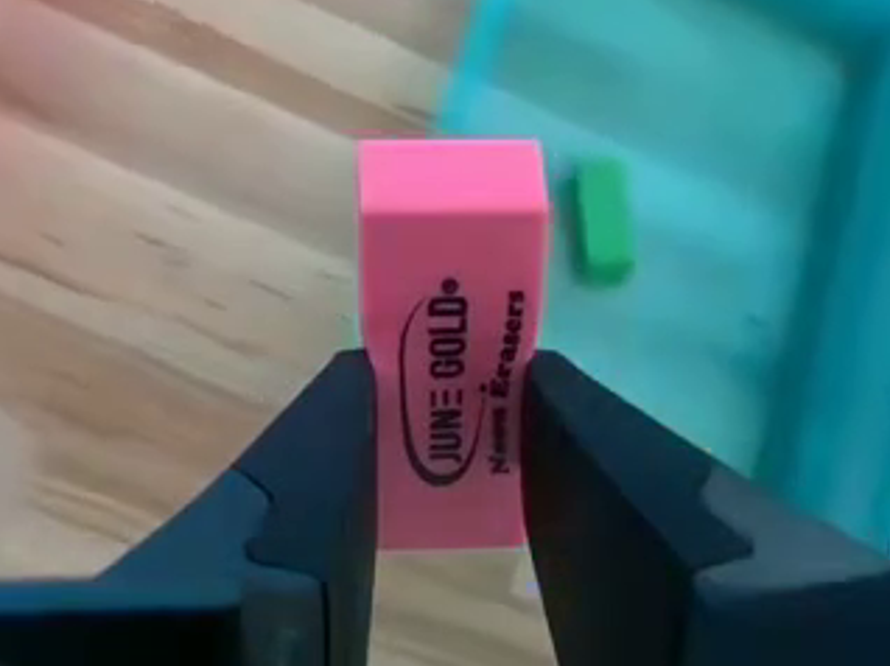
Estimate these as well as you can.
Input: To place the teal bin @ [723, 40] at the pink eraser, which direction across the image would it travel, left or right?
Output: Left.
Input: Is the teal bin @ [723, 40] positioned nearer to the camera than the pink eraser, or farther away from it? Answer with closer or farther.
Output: Farther.
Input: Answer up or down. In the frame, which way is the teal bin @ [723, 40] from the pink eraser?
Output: Up.
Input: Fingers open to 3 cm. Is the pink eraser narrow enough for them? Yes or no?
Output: Yes.
